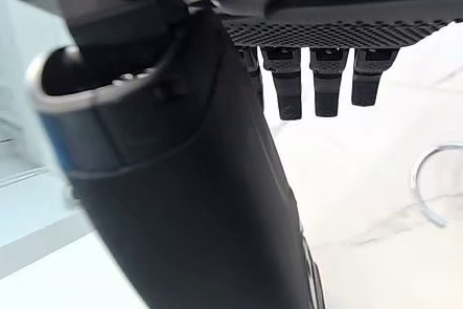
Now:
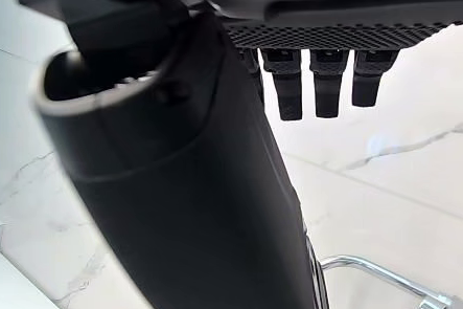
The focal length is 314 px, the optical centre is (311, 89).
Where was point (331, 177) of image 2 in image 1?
[423, 92]
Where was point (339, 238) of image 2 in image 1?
[436, 134]
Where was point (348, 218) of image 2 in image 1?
[441, 119]
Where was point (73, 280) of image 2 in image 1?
hidden
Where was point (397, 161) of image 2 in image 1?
out of view
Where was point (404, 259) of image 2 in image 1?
out of view
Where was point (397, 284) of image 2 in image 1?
out of view
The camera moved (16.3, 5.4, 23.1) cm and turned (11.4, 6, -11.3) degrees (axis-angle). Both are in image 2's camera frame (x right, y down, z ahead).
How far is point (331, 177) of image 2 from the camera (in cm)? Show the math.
Same point in image 1: (423, 92)
Lens distortion: small
Without the rotation = (423, 92) rotated by (-11.4, -6, 11.3) degrees = (381, 173)
Parallax in x = 381 − 331 = 50 px
Pixels from centre = 381 − 311 = 70 px
Depth = (focal length × move right − pixels from centre × move ahead) ÷ parallax = (314 × 16.3 − 70 × 23.1) ÷ 50 = (5118.2 − 1617) ÷ 50 = 3501.2 ÷ 50 = 70.0 cm
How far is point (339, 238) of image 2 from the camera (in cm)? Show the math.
Same point in image 1: (436, 134)
Lens distortion: small
Without the rotation = (436, 134) rotated by (-11.4, -6, 11.3) degrees = (388, 219)
Parallax in x = 388 − 339 = 49 px
Pixels from centre = 388 − 311 = 77 px
Depth = (focal length × move right − pixels from centre × move ahead) ÷ parallax = (314 × 16.3 − 77 × 23.1) ÷ 49 = (5118.2 − 1778.7) ÷ 49 = 3339.5 ÷ 49 = 68.2 cm
